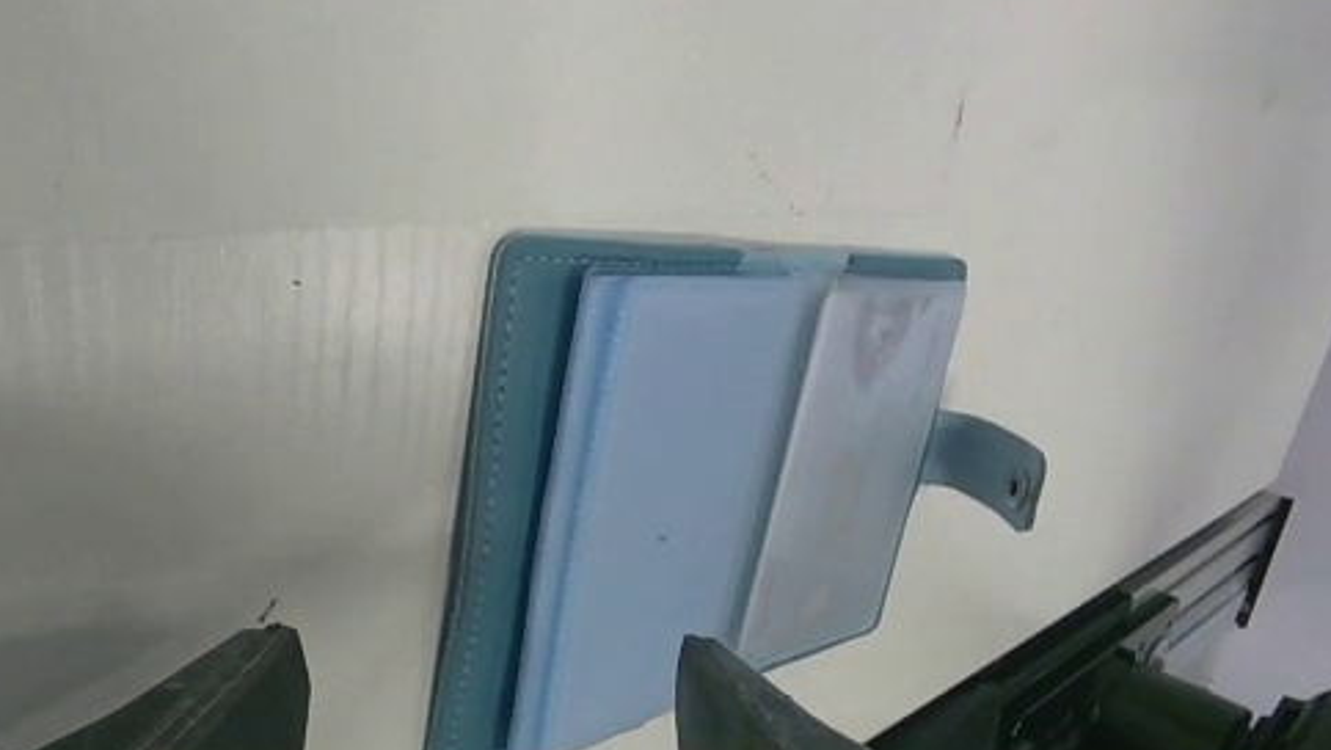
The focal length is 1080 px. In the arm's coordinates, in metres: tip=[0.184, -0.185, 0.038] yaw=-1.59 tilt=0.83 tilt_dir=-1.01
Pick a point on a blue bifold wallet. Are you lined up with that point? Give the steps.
Blue bifold wallet: at (712, 423)
Going straight down, the gripper lands at: (351, 560)
Offset right in the image ≈ 0.077 m
Offset up in the image ≈ 0.005 m
Image right, in the arm's axes = (cos(yaw), sin(yaw)) = (cos(-1.59), sin(-1.59)) = (-0.019, -1.000)
Image up, in the arm's axes = (-sin(yaw), cos(yaw)) = (1.000, -0.019)
Move = offset right × image right + offset up × image up = 0.077 × (-0.019, -1.000) + 0.005 × (1.000, -0.019) = (0.004, -0.077) m
Target = tip + move = (0.184, -0.185) + (0.004, -0.077) = (0.188, -0.262) m
Distance to move = √(0.004² + (-0.077)²) = 0.077 m
Lined up (within 0.02 m)? 0.077 ≥ 0.02, so no
